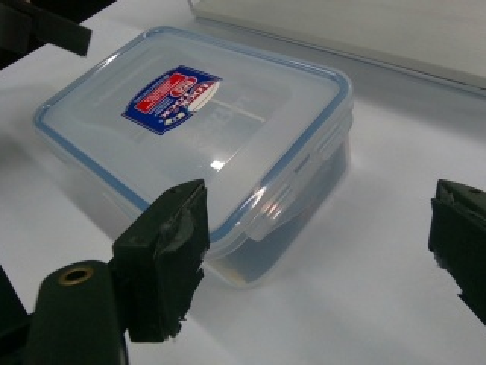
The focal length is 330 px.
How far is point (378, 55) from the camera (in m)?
0.275
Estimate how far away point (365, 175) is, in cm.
21.9
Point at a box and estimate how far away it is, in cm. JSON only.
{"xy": [196, 107], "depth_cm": 18.5}
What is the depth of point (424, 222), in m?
0.191
